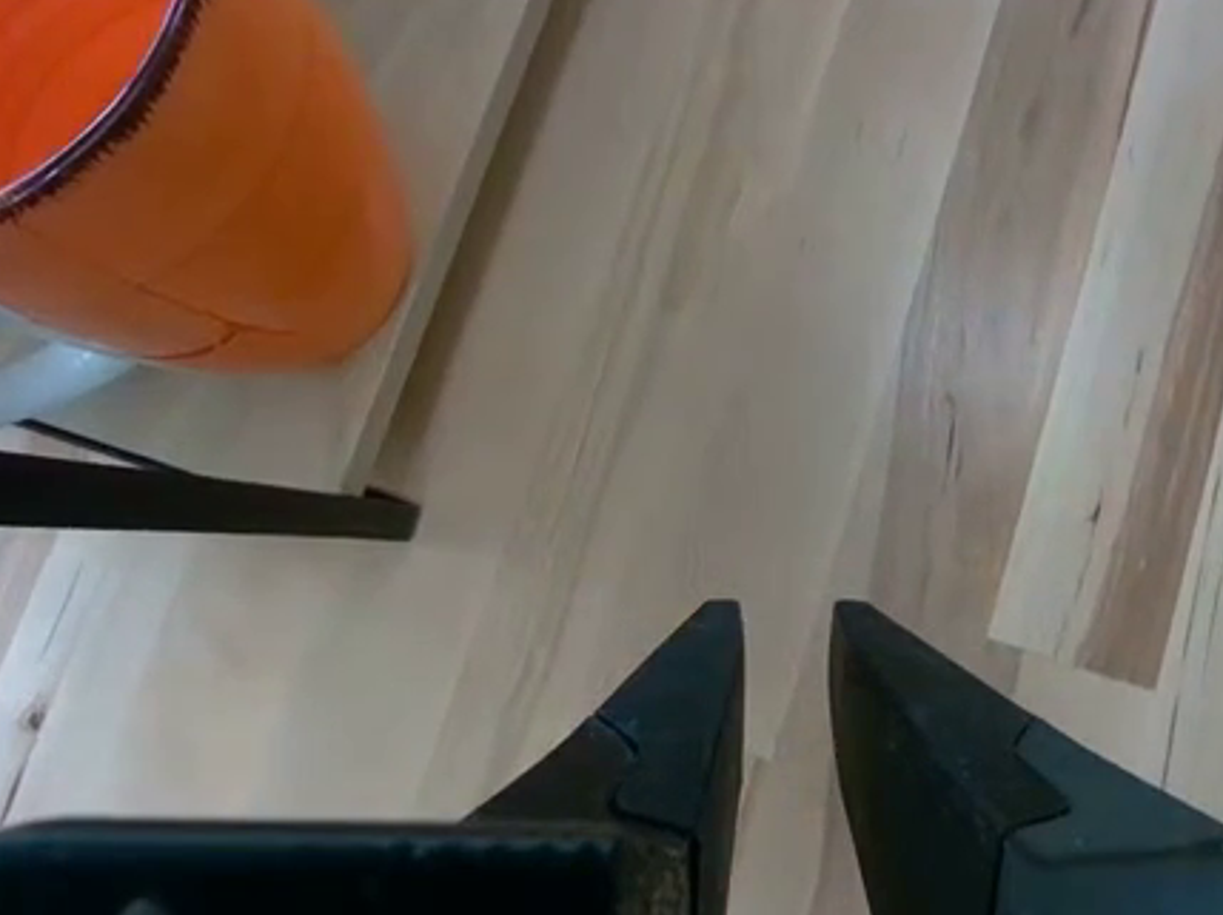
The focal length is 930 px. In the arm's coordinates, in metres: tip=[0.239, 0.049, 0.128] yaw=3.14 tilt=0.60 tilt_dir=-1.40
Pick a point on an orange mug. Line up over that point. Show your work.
Orange mug: at (81, 149)
Spot straight below the gripper: (815, 680)
Offset right in the picture ~ -0.093 m
Offset up in the picture ~ 0.066 m
Picture right, in the arm's axes = (cos(yaw), sin(yaw)) = (cos(3.14), sin(3.14)) = (-1.000, 0.002)
Picture up, in the arm's axes = (-sin(yaw), cos(yaw)) = (-0.002, -1.000)
Move = offset right * picture right + offset up * picture up = -0.093 * (-1.000, 0.002) + 0.066 * (-0.002, -1.000) = (0.093, -0.066) m
New position = tip + move = (0.239, 0.049) + (0.093, -0.066) = (0.332, -0.017) m
Distance to move = sqrt(0.093**2 + (-0.066)**2) = 0.114 m
Lined up already (within 0.02 m)? 0.114 >= 0.02, so no
